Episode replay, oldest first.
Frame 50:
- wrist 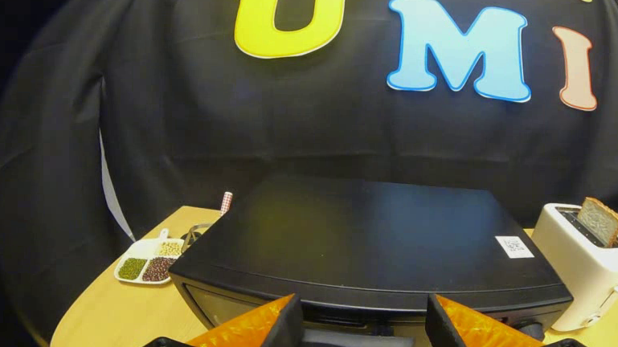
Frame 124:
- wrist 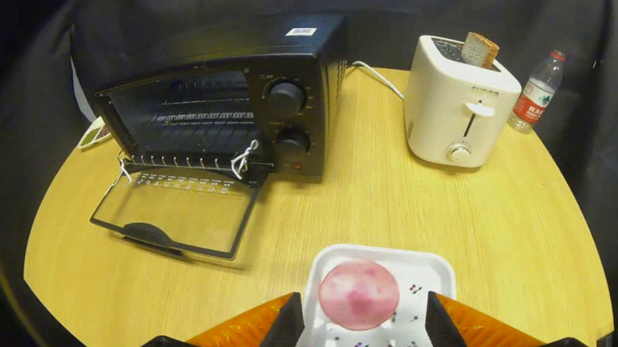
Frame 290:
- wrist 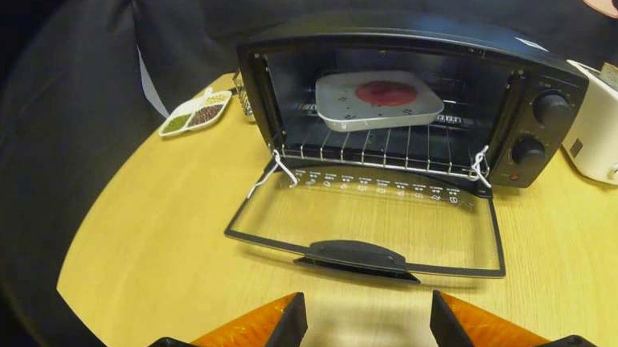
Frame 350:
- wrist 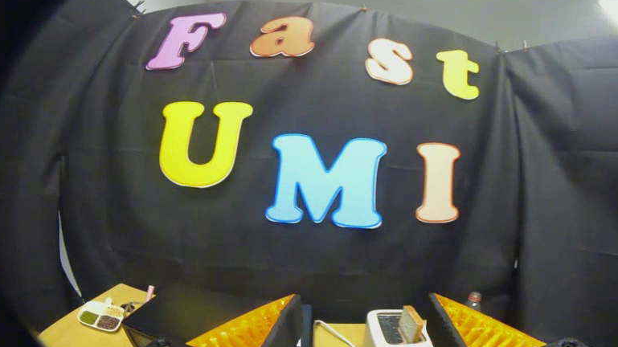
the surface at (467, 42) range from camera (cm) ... 92.2
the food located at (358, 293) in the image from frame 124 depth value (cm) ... 21.4
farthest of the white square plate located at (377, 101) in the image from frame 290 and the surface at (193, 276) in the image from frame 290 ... white square plate located at (377, 101) in the image from frame 290
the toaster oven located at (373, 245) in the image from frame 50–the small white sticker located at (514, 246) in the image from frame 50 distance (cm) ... 13.2
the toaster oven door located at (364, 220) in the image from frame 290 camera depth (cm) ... 25.0
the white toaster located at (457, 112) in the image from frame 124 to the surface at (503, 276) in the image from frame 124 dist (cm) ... 23.7
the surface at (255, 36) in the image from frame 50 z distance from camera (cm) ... 53.7
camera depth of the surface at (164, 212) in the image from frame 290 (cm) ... 32.0
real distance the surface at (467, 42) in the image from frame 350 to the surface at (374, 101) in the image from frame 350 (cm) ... 67.7
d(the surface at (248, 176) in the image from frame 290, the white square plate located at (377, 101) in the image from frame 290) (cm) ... 19.5
